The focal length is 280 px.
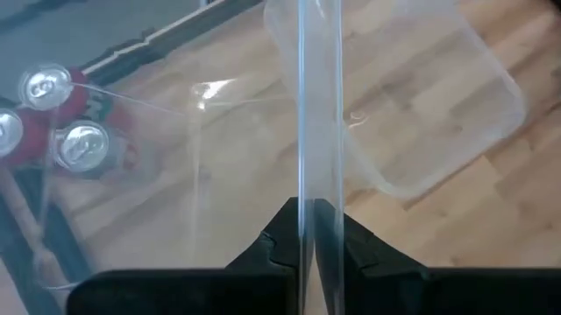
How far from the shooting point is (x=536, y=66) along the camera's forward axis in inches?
18.30

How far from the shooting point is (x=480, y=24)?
47.5 cm

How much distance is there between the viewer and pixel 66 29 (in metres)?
0.43

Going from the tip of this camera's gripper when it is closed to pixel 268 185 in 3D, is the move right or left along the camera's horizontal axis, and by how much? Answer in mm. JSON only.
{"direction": "left", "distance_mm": 30}

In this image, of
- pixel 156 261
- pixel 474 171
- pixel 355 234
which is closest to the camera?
pixel 355 234

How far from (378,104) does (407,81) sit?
64 mm

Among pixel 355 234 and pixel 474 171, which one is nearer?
pixel 355 234

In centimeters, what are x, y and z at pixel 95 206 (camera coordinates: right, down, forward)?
(-25.8, 6.3, 38.7)

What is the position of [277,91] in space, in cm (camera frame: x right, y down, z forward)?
(-0.8, -10.5, 43.3)

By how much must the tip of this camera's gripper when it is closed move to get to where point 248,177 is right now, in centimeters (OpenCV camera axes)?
(-5.9, 0.5, 29.7)

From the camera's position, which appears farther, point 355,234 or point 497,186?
point 497,186

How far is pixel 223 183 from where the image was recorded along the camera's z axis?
402 mm

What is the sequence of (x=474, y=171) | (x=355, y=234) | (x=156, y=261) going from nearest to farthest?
(x=355, y=234), (x=156, y=261), (x=474, y=171)

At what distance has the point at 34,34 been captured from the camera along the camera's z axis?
1.411 feet

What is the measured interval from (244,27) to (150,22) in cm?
14.7

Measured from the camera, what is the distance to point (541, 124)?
44.5 centimetres

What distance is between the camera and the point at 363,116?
1.419 feet

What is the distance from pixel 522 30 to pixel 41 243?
2.623 ft

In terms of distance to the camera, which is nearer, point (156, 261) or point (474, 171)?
point (156, 261)

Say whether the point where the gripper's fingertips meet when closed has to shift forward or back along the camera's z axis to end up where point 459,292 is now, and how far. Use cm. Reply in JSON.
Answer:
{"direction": "back", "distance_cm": 7.4}

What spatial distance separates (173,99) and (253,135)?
13.2cm

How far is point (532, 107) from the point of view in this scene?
1.477 ft

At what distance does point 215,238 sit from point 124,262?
123 mm

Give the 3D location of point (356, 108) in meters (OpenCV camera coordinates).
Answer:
(0.112, -0.079, 0.435)

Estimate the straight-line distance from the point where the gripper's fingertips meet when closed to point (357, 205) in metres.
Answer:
0.32

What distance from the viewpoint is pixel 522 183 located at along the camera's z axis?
42.5 centimetres

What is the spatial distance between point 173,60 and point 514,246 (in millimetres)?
576
